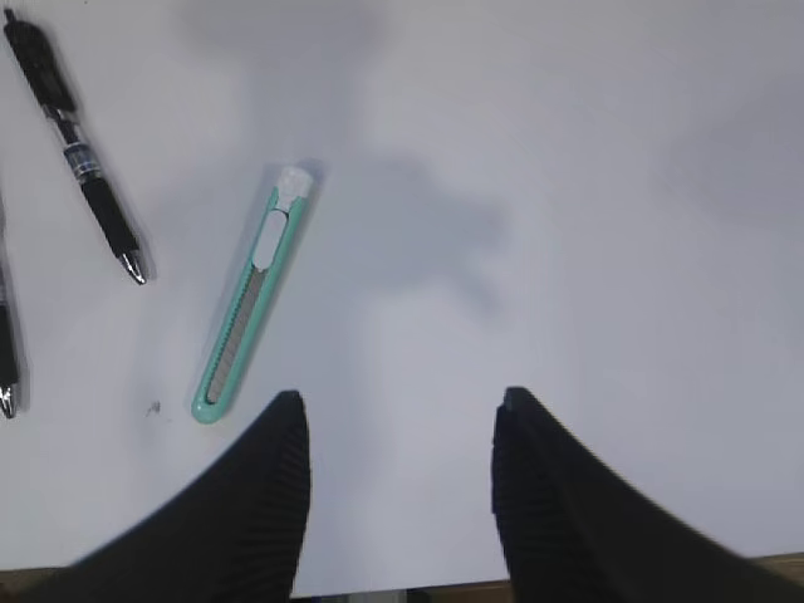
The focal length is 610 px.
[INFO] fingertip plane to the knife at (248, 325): 6.2 in
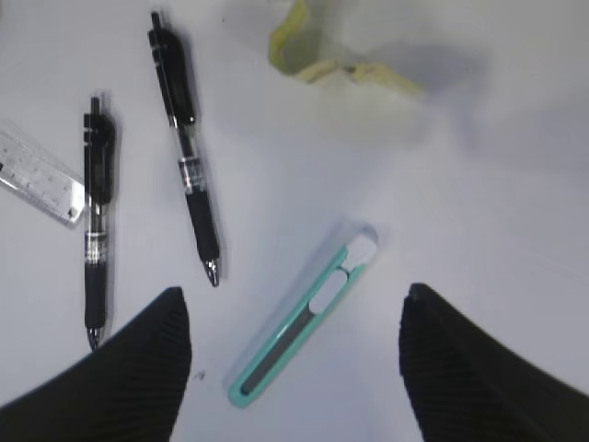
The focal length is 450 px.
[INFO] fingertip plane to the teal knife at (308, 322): 3.9 in
